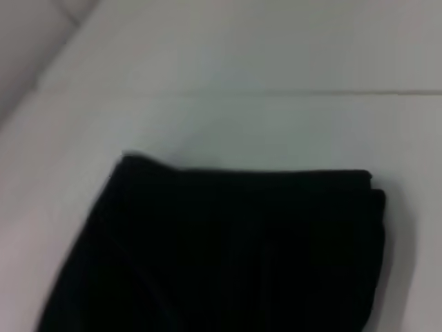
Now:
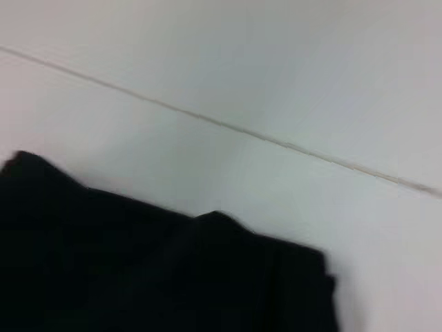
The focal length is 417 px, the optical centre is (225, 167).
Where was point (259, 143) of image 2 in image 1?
[313, 96]
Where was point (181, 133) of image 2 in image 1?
[248, 110]
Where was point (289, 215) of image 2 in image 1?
[346, 147]
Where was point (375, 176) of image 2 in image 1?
[422, 90]
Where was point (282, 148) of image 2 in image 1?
[333, 94]
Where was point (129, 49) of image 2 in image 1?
[200, 59]
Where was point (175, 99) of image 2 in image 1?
[240, 85]
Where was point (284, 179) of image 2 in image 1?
[339, 119]
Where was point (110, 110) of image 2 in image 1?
[194, 111]
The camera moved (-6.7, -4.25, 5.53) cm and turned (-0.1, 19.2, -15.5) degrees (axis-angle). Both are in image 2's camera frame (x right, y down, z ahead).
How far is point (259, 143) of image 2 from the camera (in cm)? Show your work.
Same point in image 1: (313, 96)
Lens distortion: small
Without the rotation = (313, 96) rotated by (0.1, -19.2, 15.5) degrees = (189, 104)
Parallax in x = 189 − 259 = -70 px
Pixels from centre = 189 − 225 = -36 px
Depth = (focal length × move right − pixels from centre × move ahead) / parallax = (417 × (-6.7) − (-36) × 5.53) / (-70) = (-2793.9 − (-199.08)) / (-70) = -2594.82 / (-70) = 37.1 cm
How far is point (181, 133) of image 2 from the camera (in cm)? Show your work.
Same point in image 1: (248, 110)
Lens distortion: small
Without the rotation = (248, 110) rotated by (0.1, -19.2, 15.5) degrees = (122, 97)
Parallax in x = 122 − 181 = -59 px
Pixels from centre = 122 − 225 = -103 px
Depth = (focal length × move right − pixels from centre × move ahead) / parallax = (417 × (-6.7) − (-103) × 5.53) / (-59) = (-2793.9 − (-569.59)) / (-59) = -2224.31 / (-59) = 37.7 cm
